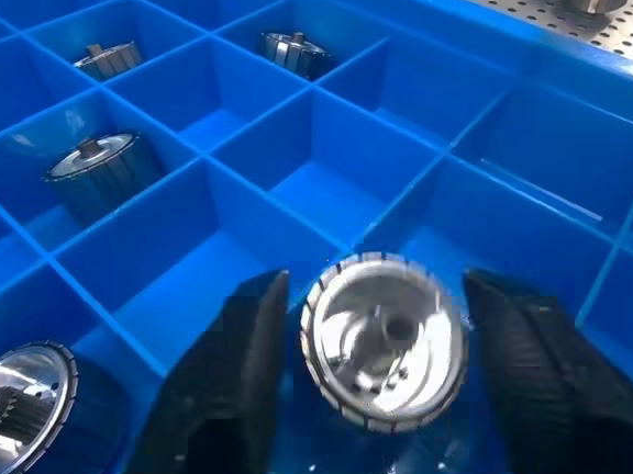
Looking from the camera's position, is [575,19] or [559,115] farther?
[575,19]

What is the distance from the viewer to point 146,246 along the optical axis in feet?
0.467

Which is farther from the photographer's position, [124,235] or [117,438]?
[124,235]

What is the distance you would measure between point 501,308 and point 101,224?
10.9 centimetres

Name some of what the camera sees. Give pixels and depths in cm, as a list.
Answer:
- shiny roller (386,339): 9.5 cm

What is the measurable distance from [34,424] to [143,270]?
0.186 ft

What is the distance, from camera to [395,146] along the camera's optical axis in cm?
15.9

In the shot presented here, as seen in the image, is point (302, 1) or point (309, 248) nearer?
point (309, 248)

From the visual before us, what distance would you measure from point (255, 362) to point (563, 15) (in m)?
0.361

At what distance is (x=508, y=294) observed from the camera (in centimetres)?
8.7

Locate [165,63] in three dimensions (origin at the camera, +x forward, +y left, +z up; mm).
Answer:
(185, 64, 74)

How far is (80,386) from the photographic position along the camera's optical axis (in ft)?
0.340

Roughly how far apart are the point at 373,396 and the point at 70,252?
91mm

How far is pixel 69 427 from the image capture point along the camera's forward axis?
98 mm

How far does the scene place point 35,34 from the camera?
189 millimetres

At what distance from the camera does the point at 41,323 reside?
12.2 centimetres

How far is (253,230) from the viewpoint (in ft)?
0.489

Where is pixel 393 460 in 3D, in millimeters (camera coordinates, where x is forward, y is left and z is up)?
(110, -20, -59)
